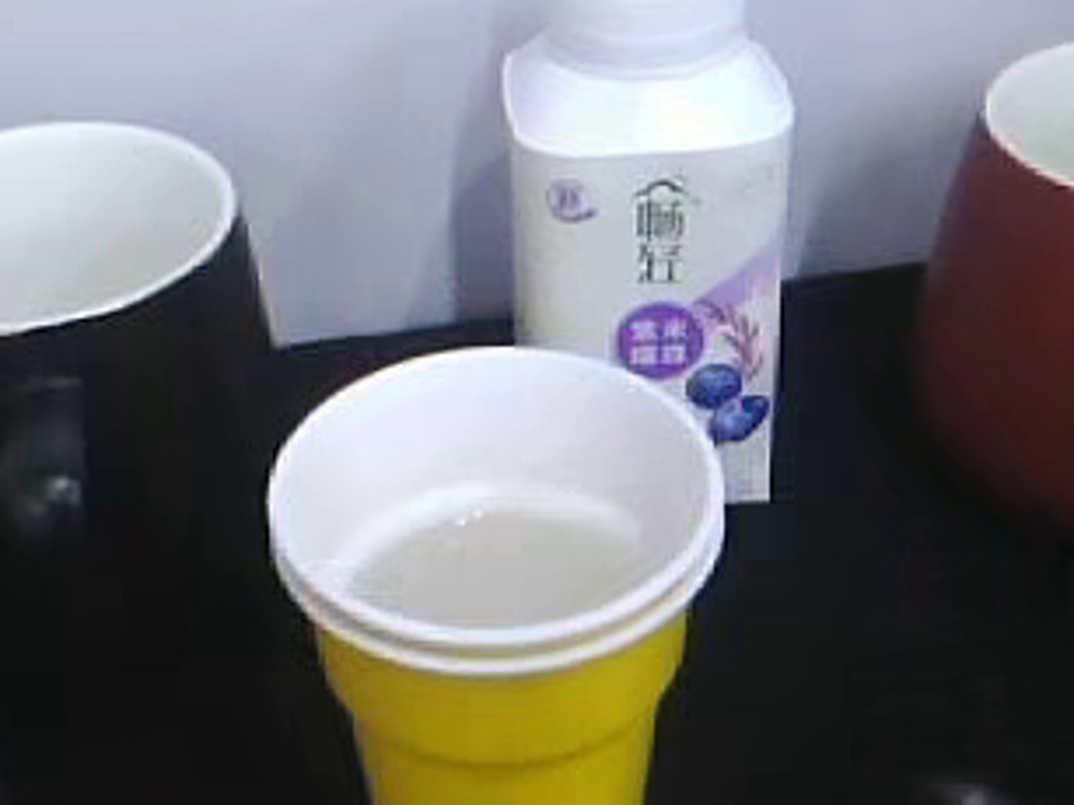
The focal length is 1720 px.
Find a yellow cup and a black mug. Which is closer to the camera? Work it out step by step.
Yellow cup: pixel (498, 715), depth ~ 25.5 cm
Black mug: pixel (57, 337), depth ~ 31.4 cm
Depths: 25.5 < 31.4
Closer: yellow cup
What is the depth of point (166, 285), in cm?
32.3
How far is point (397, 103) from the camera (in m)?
0.423
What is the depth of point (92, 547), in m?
0.331
